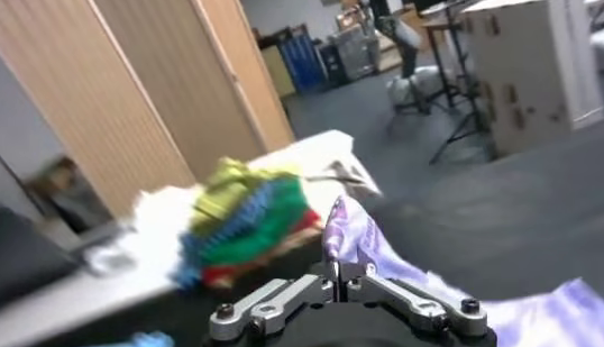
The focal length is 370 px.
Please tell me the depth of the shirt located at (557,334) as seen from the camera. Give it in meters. Roughly 0.29 metres from the viewpoint.
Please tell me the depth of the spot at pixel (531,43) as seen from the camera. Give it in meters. Roughly 1.25 metres from the viewpoint.
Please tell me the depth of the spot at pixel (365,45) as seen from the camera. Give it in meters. Roughly 5.83 metres from the viewpoint.
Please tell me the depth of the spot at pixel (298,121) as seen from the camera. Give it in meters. Roughly 5.27 metres from the viewpoint.
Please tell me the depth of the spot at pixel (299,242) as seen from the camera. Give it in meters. Roughly 0.62 metres from the viewpoint.
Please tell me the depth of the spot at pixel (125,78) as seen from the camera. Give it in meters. Roughly 1.98 metres from the viewpoint.
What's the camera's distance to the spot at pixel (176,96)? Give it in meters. Roughly 2.05 metres.
